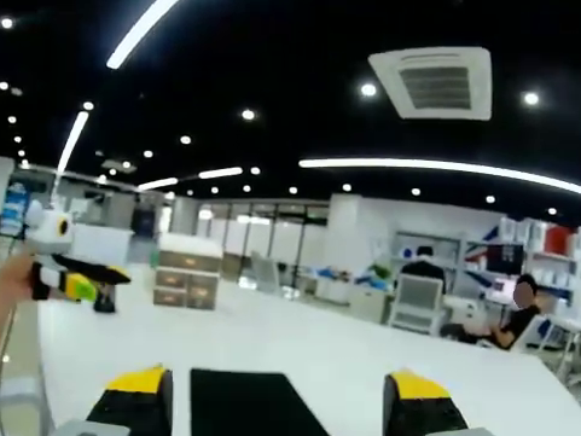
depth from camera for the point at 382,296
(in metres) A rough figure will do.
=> Depth: 2.55 m.
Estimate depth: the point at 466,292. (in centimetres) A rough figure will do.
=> Looks like 378 cm.
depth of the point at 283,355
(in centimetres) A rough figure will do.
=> Maybe 58 cm.
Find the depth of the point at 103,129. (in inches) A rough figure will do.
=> It's 150 in away.
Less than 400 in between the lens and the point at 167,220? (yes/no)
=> yes
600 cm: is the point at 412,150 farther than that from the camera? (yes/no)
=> no
